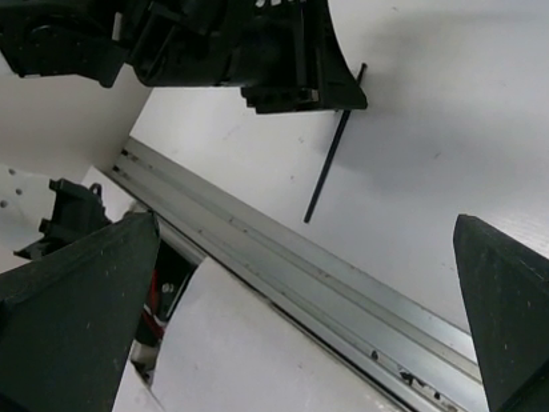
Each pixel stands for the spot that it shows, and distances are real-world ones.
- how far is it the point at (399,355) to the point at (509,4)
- 0.287 m
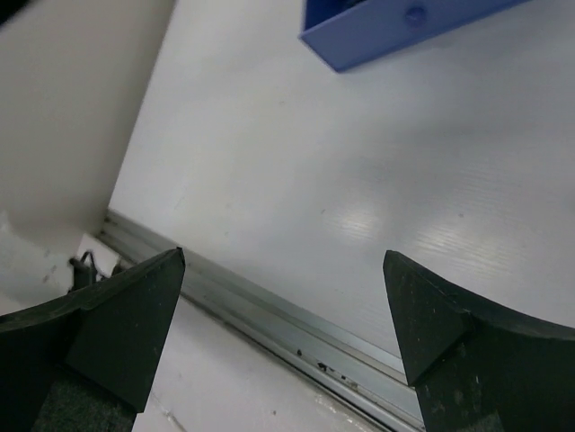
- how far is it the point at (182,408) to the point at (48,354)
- 0.473 m
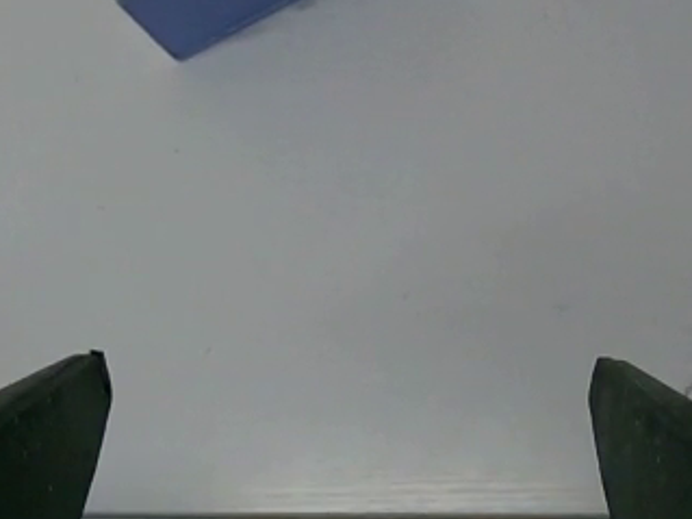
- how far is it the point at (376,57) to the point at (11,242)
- 0.343 m
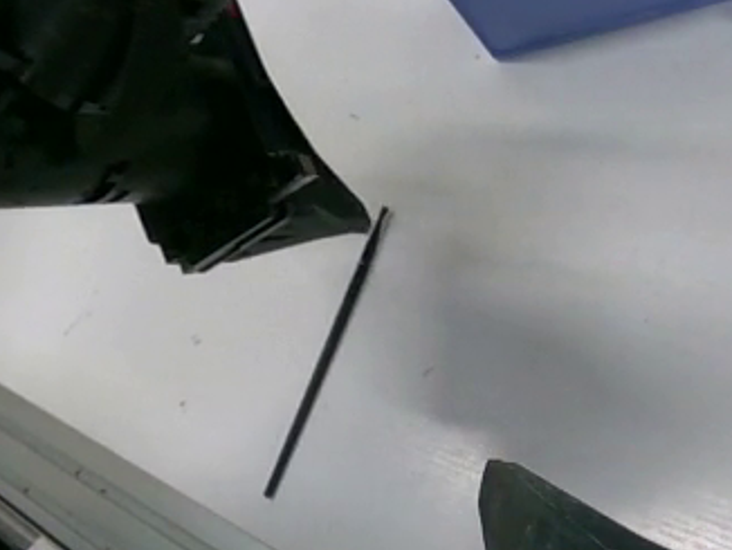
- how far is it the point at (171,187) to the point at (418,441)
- 0.167 m
